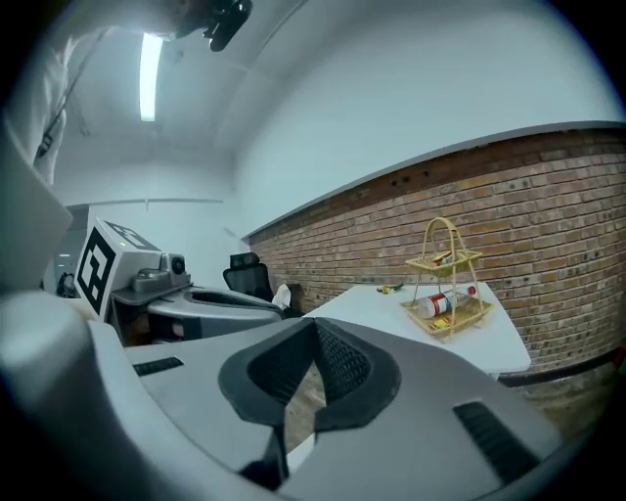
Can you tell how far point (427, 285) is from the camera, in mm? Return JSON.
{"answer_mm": 699}

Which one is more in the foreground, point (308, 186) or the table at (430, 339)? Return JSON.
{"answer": "table at (430, 339)"}

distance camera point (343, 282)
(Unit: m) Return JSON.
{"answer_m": 1.110}

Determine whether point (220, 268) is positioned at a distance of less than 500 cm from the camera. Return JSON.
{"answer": true}

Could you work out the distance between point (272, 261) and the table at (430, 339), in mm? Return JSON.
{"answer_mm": 1774}

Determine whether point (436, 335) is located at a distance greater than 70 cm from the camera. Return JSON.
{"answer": false}

